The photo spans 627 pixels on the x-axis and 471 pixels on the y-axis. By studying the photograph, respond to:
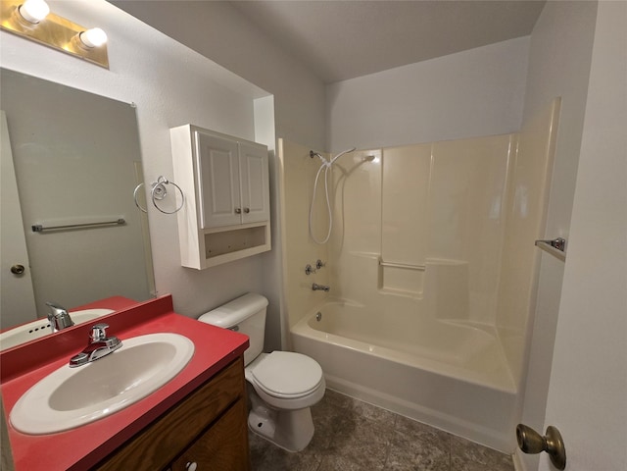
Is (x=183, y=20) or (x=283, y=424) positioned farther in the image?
(x=283, y=424)

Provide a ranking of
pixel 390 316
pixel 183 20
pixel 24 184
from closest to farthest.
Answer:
pixel 24 184 → pixel 183 20 → pixel 390 316

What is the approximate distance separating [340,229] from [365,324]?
0.92 metres

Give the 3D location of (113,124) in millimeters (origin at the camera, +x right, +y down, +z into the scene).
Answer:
(-849, -471, 1108)

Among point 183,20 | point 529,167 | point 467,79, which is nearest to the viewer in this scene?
point 183,20

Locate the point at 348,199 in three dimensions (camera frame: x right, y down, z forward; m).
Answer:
(0.32, -0.33, 2.43)

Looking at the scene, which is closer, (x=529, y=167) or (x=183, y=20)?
(x=183, y=20)

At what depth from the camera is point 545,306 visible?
116 centimetres

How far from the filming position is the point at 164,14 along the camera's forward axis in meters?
1.11

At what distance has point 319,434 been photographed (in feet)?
5.19

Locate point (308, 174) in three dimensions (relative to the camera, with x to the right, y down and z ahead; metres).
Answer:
(-0.04, -0.50, 2.13)

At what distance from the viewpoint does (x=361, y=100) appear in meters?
2.31

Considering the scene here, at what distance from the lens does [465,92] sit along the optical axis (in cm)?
196

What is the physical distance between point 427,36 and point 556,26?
0.71 meters

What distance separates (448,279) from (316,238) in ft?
3.72

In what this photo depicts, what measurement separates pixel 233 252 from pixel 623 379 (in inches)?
59.7

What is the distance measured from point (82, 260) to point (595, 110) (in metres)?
1.55

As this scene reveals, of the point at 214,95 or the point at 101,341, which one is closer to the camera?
the point at 101,341

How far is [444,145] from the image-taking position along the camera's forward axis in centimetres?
203

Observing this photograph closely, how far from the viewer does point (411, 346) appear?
225 centimetres

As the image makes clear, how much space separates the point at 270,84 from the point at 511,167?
1767mm

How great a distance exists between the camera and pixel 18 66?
0.87 meters

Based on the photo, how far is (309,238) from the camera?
7.27 ft
